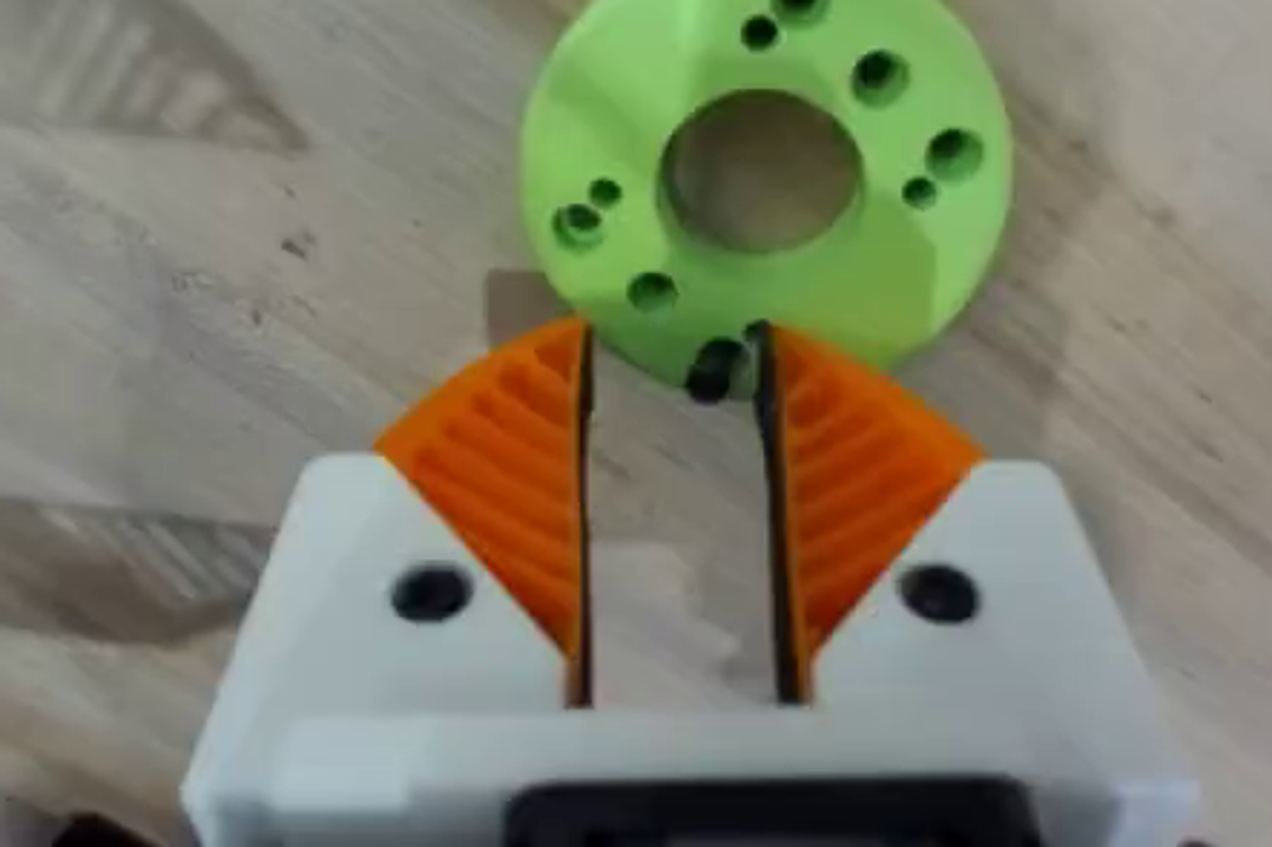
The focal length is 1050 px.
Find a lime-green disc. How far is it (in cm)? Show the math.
Pixel: (768, 10)
Endpoints: (523, 172), (1009, 131)
Span in pixels = sqrt((1009 - 523)**2 + (172 - 131)**2) = 488 px
Real span ~ 8.5 cm
Distance = focal length * real span / span in pixels = 1050 * 8.5 / 488 = 18.3 cm
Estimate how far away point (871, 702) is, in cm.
10.2
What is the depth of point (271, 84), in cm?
20.6
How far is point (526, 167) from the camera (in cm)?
18.9
